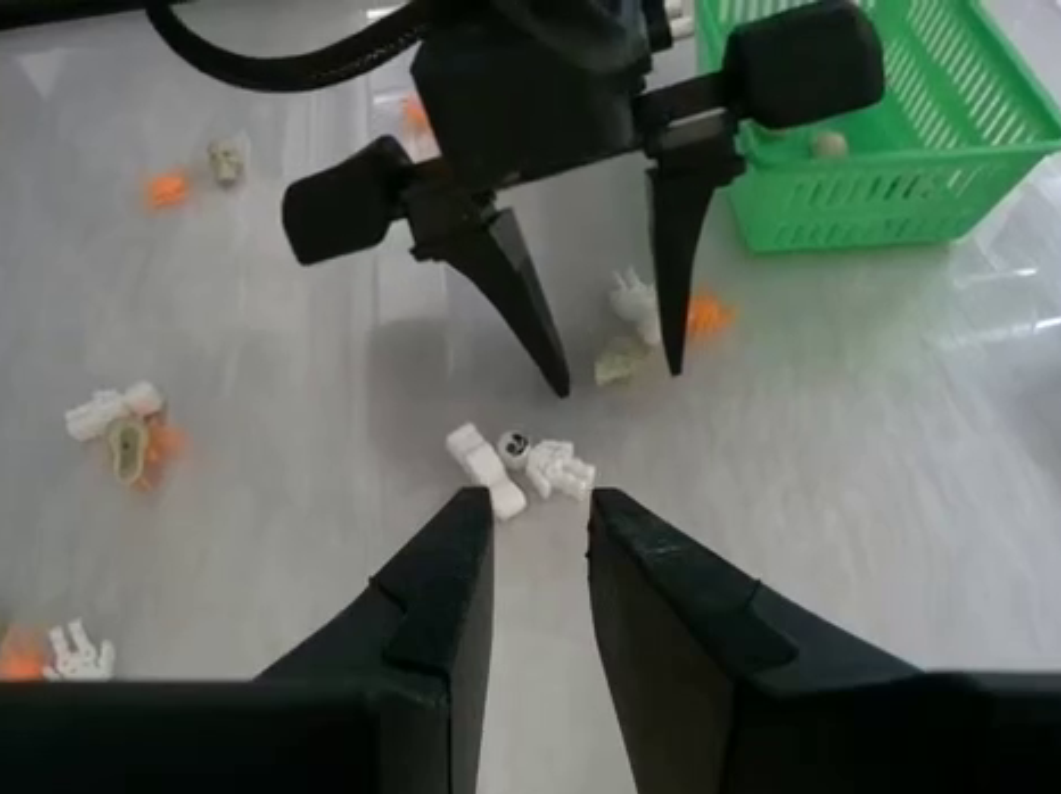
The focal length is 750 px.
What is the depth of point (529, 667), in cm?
22.4
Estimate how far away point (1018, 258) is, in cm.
29.8
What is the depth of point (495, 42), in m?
0.17
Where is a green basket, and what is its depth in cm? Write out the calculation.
Pixel: (968, 123)
Endpoints: (754, 249), (1005, 41)
Size in pixels = sqrt((1005 - 754)^2 + (249 - 41)^2) = 326 px
Actual size ≈ 12.3 cm
Distance = focal length * actual size / size in pixels = 750 * 12.3 / 326 = 28.3 cm
